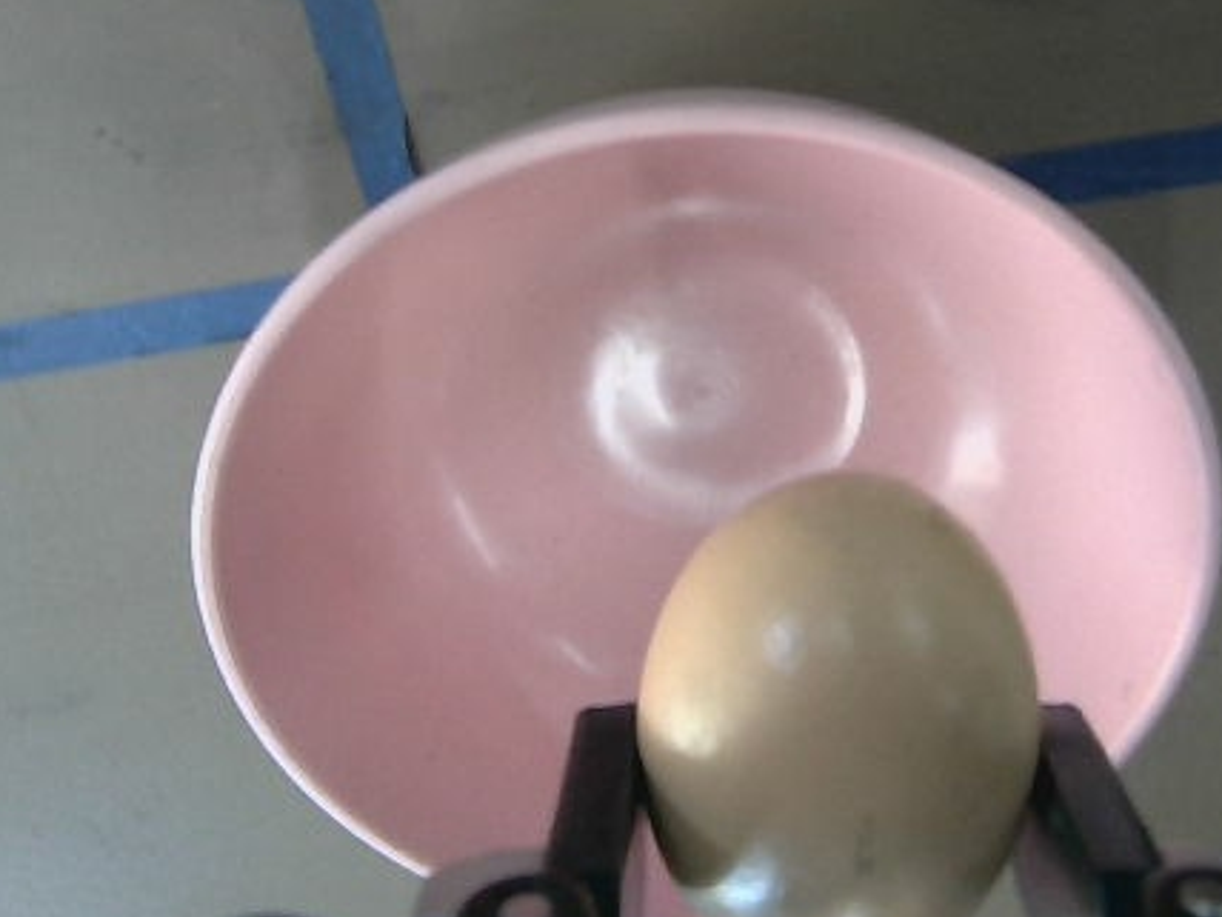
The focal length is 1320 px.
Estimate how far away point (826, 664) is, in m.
0.13
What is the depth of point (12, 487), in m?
0.23
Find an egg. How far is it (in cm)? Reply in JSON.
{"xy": [840, 701], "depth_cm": 13.0}
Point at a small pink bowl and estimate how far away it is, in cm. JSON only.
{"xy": [649, 309], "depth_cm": 20.6}
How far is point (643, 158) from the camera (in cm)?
17.8
